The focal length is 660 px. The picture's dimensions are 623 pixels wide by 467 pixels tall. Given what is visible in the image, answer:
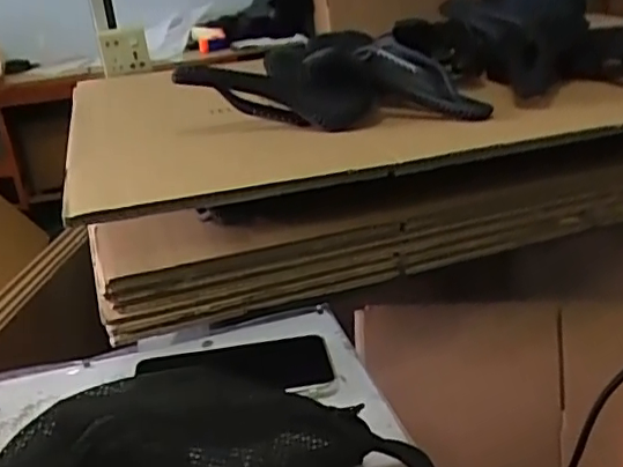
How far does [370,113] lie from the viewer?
0.717 meters

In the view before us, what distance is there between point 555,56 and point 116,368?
60.6 centimetres

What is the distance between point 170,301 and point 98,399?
0.207 metres

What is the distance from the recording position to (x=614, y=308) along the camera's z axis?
902 mm

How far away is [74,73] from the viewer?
100.16 inches

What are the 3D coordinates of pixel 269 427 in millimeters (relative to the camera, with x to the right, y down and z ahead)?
(-25, 118, 400)

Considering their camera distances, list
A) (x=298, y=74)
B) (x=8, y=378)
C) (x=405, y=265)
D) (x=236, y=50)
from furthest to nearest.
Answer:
(x=236, y=50)
(x=298, y=74)
(x=405, y=265)
(x=8, y=378)

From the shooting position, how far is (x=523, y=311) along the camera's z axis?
91.5cm

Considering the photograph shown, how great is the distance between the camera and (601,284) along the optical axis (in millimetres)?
916

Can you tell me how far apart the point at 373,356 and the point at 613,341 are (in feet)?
1.072

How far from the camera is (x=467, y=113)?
0.701 metres

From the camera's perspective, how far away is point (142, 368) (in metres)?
0.550

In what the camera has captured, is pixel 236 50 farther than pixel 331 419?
Yes

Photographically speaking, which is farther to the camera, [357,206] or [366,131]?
[366,131]

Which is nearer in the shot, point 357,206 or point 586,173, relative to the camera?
point 357,206

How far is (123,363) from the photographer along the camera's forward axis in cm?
58.6

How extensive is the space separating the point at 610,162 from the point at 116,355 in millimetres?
550

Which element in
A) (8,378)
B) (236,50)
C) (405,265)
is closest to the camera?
(8,378)

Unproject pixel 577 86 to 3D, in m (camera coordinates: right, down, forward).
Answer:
(0.311, -0.173, 0.767)

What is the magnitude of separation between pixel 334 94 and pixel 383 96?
0.217 ft

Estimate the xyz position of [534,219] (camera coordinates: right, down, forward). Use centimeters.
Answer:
(23.8, -1.5, 69.8)

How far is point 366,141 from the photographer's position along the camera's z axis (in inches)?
28.22

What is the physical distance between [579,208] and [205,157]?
0.435 metres
